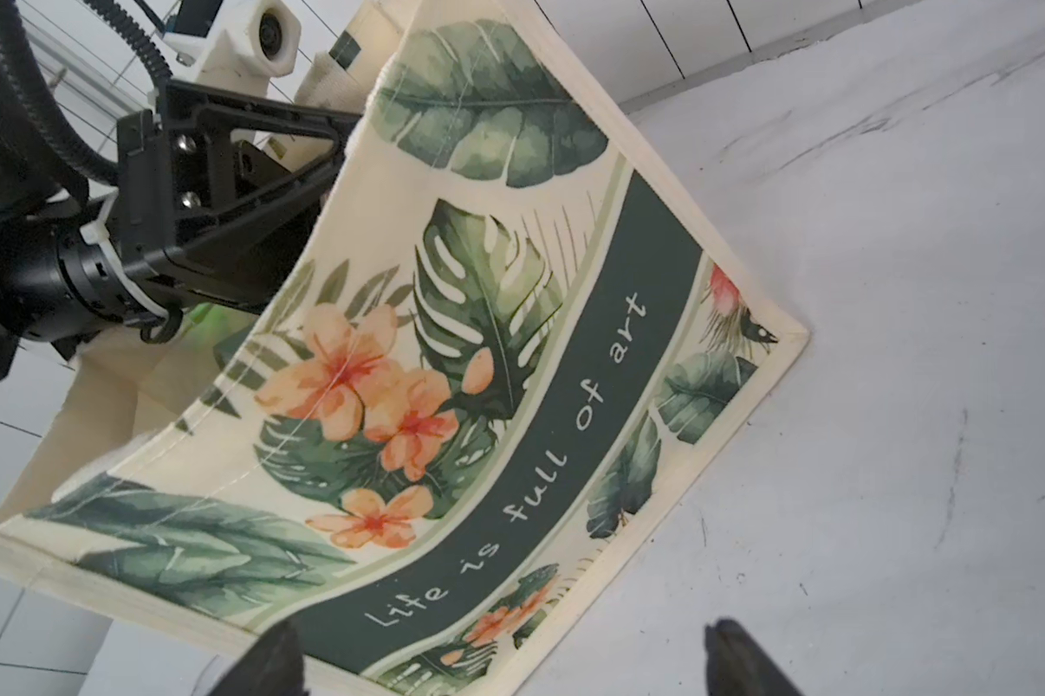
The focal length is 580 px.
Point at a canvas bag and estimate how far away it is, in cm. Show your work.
Pixel: (517, 344)
Endpoints: (208, 647), (626, 118)
Apparent size = sqrt((626 - 208)^2 + (647 - 118)^2) = 674 px
True size: about 26.0 cm
Depth = focal length * true size / apparent size = 580 * 26.0 / 674 = 22.4 cm
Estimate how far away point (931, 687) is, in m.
0.225
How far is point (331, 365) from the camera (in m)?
0.197
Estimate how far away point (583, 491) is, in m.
0.287
